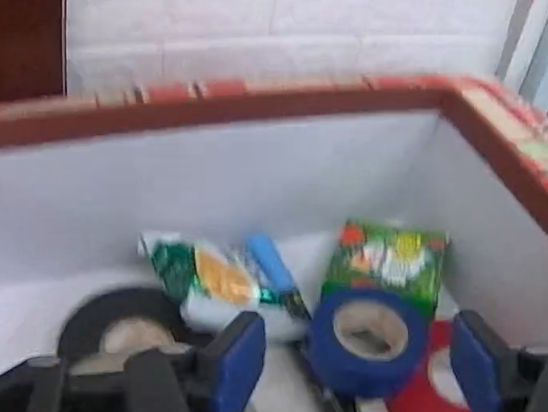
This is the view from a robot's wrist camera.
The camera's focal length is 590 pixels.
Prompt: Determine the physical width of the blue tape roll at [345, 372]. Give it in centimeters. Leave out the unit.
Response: 5.5

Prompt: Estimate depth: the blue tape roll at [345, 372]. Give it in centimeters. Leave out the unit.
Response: 25.4

